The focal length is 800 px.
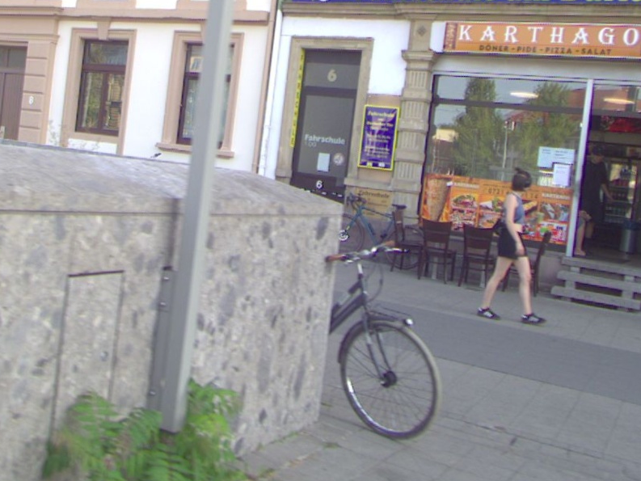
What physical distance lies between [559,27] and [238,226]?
9.66 m

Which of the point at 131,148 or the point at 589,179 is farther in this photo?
the point at 131,148

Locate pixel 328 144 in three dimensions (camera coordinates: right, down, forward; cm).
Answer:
(10, -162, 1399)

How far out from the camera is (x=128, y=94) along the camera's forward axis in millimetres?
15380

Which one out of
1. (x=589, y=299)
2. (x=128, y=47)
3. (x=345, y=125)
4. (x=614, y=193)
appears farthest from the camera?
(x=614, y=193)

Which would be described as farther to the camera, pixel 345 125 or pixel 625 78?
pixel 345 125

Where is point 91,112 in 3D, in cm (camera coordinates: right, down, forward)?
(-491, -262, 1645)

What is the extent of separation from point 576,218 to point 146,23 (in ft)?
28.1

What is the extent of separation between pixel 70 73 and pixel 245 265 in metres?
13.6

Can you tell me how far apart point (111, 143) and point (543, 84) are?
328 inches

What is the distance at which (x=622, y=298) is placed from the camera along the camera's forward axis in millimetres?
11542

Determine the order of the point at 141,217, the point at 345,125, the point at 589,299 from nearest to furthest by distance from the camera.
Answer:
the point at 141,217 → the point at 589,299 → the point at 345,125

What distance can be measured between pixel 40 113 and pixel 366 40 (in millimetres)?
7257

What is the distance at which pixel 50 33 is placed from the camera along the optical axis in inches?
633

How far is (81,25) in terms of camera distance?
52.1 ft

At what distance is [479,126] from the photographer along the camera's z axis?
18.3 meters

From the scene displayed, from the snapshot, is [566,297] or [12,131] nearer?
[566,297]

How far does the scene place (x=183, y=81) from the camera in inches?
594

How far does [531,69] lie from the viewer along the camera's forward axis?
12648 mm

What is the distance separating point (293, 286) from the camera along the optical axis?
4.33 meters

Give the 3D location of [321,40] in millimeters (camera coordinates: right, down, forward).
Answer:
(-15, -3350, 13784)

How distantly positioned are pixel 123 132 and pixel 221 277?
41.4 ft

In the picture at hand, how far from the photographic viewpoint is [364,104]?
44.3ft
